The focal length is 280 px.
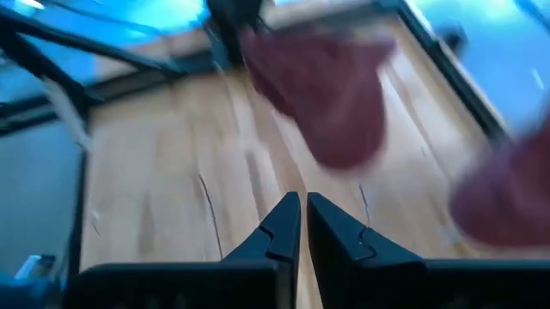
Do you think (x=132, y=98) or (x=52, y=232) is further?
(x=132, y=98)

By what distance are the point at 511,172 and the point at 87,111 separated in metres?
0.779

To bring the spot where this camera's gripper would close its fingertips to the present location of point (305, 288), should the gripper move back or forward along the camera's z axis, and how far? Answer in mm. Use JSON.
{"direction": "forward", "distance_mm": 297}

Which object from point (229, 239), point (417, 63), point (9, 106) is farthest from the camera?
point (9, 106)

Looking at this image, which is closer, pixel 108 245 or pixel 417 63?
pixel 108 245

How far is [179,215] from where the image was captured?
48.7 centimetres

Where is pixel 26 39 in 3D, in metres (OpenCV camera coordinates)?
(-0.434, -0.198, 0.472)

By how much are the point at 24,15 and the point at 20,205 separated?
35.6 cm

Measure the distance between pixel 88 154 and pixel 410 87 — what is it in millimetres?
669

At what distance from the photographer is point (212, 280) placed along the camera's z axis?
34 mm

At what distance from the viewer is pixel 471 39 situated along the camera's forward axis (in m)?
0.566

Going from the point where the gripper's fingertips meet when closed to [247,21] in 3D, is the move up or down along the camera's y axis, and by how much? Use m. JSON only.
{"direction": "up", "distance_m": 0.280}

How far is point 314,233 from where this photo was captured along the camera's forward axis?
92mm

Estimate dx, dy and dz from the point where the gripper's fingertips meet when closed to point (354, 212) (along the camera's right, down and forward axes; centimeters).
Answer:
(11.0, 7.3, 33.7)

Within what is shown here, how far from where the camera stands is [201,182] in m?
0.510

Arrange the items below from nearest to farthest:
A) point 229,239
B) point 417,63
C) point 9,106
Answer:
point 229,239 < point 417,63 < point 9,106

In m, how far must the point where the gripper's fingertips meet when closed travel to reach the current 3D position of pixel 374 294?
0.060

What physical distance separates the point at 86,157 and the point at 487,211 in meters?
0.708

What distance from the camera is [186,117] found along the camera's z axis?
586 millimetres

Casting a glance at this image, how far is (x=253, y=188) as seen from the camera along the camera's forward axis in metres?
0.490

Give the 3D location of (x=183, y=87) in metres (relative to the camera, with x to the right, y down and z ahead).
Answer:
(-0.217, -0.153, 0.625)

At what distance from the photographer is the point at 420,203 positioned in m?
0.437

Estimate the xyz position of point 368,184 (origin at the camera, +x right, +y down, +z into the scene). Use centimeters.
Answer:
(14.8, 4.9, 46.3)

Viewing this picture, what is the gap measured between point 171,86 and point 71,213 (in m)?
0.325

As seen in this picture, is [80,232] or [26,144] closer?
[80,232]

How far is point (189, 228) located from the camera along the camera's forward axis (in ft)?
1.550

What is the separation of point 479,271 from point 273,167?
0.469 metres
